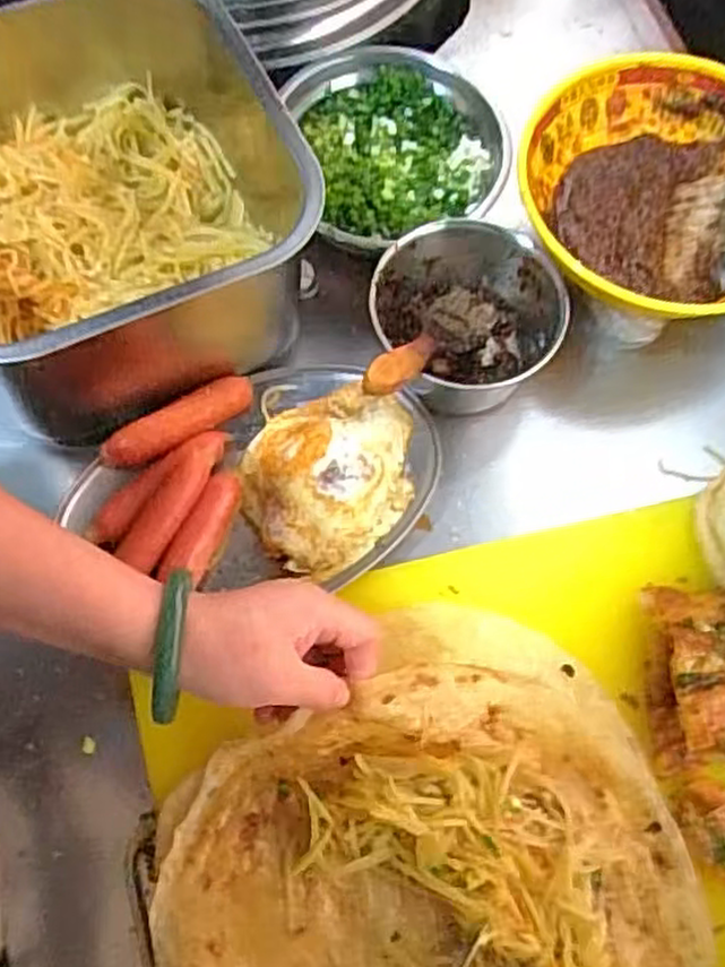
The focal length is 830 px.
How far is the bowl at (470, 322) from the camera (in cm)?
54.2
